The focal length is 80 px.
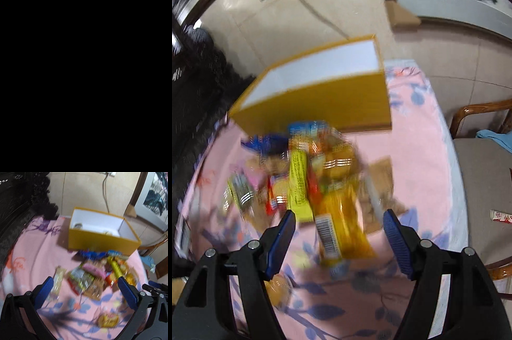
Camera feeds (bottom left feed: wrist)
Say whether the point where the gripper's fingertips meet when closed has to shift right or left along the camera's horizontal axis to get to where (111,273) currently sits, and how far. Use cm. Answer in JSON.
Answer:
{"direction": "right", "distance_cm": 9.8}

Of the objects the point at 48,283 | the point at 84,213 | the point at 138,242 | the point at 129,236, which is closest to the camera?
the point at 48,283

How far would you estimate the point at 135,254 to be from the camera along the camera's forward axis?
0.417 m

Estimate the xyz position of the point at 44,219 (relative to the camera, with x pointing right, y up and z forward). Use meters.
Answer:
(-0.275, 0.250, 0.461)

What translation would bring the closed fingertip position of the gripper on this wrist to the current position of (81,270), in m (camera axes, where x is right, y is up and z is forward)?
(-0.011, -0.016, 0.131)

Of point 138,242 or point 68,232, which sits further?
point 138,242

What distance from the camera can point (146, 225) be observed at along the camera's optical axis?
1.841 feet

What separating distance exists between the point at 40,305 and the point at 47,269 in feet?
0.759

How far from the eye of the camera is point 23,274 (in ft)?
0.777

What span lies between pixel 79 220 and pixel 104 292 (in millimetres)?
413

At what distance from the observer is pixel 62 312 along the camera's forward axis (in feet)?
0.665

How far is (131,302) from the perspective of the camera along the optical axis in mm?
65

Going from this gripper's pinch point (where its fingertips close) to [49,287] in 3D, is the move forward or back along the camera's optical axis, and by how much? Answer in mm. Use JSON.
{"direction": "back", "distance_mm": 35}

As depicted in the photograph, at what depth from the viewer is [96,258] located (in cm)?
28.4

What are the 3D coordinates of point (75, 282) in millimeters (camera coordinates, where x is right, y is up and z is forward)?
(-28, -84, 247)

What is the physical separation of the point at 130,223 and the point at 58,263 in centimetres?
65.8

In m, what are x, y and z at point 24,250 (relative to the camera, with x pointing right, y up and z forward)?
(-0.281, 0.024, 0.300)

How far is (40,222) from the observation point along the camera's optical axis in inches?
17.11

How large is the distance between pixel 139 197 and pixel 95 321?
2.403ft

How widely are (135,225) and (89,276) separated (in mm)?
661

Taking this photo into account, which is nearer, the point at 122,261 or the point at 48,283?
the point at 48,283

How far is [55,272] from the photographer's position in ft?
0.922

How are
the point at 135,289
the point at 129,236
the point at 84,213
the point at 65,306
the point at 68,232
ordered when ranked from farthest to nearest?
the point at 84,213, the point at 129,236, the point at 68,232, the point at 65,306, the point at 135,289

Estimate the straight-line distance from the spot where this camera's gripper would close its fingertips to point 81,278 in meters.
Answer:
0.119

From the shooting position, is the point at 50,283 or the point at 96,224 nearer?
the point at 50,283

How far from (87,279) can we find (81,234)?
0.496 ft

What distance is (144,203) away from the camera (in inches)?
14.48
